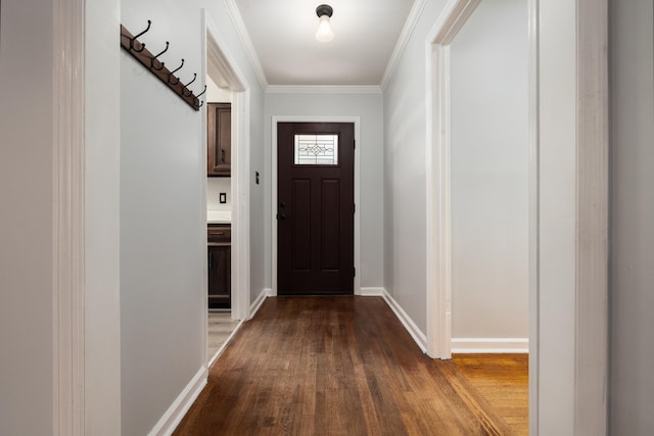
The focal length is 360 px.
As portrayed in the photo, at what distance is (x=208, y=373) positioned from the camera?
2062mm

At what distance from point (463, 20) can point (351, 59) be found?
5.31 feet

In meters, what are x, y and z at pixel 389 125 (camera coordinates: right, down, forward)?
(0.65, -0.95, 3.73)

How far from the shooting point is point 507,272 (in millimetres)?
2422

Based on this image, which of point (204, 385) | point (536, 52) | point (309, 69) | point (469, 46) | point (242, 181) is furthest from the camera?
point (309, 69)

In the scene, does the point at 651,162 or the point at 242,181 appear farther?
the point at 242,181

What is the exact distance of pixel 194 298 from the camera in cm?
180

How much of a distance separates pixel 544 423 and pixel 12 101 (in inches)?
65.1

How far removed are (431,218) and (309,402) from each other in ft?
4.19

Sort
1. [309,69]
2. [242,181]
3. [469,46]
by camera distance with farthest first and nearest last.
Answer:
[309,69] → [242,181] → [469,46]

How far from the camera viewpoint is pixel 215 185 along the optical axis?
13.4 feet

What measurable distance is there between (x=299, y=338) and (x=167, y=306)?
1369mm

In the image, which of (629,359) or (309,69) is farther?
(309,69)

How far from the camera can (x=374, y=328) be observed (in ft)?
9.59

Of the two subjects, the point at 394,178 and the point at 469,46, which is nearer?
the point at 469,46

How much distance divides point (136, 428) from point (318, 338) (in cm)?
156

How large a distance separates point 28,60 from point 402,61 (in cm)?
282

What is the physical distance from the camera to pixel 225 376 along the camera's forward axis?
203 cm

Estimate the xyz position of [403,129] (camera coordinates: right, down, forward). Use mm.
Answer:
(644, -752, 3074)

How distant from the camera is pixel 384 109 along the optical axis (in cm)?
407

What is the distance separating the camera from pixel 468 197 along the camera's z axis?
2396mm

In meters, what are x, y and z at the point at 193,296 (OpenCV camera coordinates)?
(-0.66, 0.39, 1.79)

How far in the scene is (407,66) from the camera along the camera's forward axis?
2926mm
